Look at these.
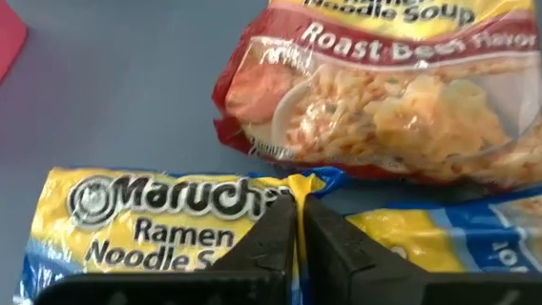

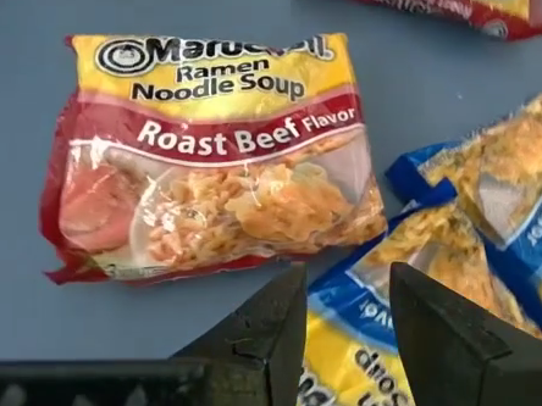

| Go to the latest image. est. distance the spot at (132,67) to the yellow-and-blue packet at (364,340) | 0.13 m. |
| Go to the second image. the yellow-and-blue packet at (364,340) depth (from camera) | 0.13 m. |
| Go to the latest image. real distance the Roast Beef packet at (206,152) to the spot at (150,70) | 0.04 m. |
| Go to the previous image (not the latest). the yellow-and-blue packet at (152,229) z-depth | 0.11 m. |
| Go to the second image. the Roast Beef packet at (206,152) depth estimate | 0.15 m. |
